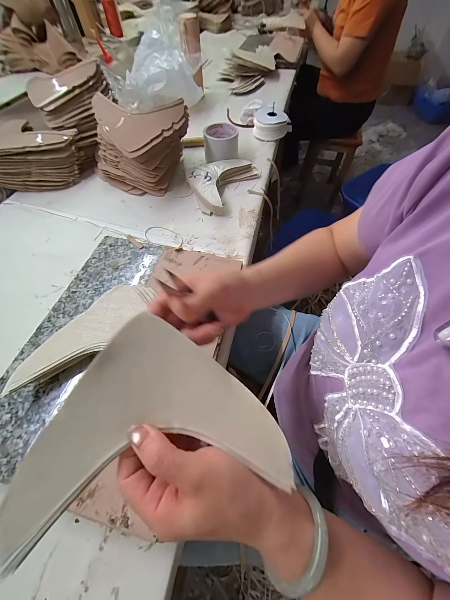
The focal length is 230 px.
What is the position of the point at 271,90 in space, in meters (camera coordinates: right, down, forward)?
(0.189, -0.856, 0.925)

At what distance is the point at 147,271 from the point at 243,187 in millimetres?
348

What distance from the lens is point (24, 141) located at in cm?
49.8

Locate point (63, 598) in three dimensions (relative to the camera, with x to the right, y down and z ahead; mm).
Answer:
(-162, 299, 227)

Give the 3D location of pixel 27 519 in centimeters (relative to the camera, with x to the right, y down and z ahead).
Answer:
(-13.1, 14.5, 15.0)

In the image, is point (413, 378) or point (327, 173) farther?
point (327, 173)

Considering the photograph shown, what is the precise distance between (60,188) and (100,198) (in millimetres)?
103

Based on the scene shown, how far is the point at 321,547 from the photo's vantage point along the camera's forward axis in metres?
0.169

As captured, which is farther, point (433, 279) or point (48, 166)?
point (48, 166)

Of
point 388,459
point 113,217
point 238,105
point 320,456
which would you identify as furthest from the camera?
point 238,105

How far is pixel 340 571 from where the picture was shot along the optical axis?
17.1 centimetres

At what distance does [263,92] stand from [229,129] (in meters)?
0.497

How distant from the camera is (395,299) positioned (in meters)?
0.180

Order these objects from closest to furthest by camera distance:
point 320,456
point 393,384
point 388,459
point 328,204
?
point 388,459 → point 393,384 → point 320,456 → point 328,204

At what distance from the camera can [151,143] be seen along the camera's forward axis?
1.544ft

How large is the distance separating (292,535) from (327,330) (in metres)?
0.165

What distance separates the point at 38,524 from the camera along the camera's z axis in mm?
150

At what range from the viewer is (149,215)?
511mm

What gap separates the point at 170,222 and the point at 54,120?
0.377 meters

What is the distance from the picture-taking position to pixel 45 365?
29.1 cm

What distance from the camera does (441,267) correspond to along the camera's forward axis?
0.537 ft

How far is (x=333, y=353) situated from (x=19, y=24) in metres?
1.120

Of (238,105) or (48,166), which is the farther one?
(238,105)
